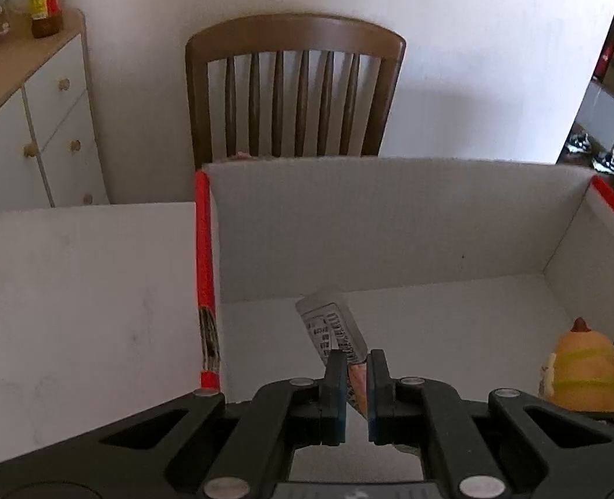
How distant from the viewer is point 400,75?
3.153 ft

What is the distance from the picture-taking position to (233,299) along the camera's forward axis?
0.295m

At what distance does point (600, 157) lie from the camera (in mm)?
2163

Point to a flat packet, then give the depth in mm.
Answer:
[329, 328], 145 mm

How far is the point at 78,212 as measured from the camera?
1.173 ft

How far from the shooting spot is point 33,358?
25.0 centimetres

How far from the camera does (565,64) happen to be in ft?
3.139

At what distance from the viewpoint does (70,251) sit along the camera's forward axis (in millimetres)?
323

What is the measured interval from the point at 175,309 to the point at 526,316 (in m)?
0.262

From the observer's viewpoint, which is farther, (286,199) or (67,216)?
(67,216)

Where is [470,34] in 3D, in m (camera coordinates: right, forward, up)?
(0.375, 0.895, 0.517)

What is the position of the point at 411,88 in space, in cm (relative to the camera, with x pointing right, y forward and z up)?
(24.8, 98.7, 39.3)

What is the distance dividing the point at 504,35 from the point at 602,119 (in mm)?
1978

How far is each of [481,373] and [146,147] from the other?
95.9 cm

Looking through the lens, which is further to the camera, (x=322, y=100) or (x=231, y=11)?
(x=322, y=100)

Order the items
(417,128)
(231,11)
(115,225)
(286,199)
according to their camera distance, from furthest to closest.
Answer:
(417,128) > (231,11) > (115,225) > (286,199)

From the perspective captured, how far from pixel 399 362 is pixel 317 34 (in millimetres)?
750

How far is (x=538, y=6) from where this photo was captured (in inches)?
32.95
